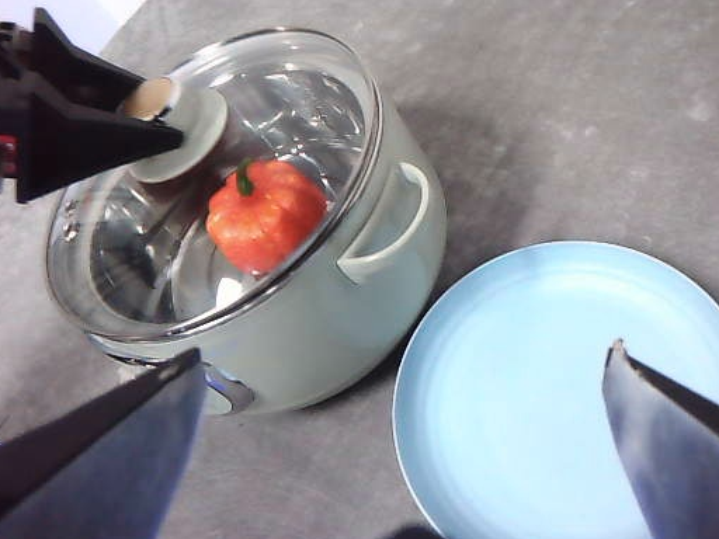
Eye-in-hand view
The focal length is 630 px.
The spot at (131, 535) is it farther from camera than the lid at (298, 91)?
nope
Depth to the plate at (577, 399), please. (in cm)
Roughly 36.4 centimetres.
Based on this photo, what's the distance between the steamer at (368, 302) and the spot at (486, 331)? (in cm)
Just about 9.0 centimetres.
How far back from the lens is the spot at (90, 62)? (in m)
The spot at (90, 62) sits about 0.365 metres away.
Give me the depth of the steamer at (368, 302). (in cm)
About 36.8 centimetres from the camera.
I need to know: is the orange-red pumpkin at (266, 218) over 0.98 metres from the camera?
nope
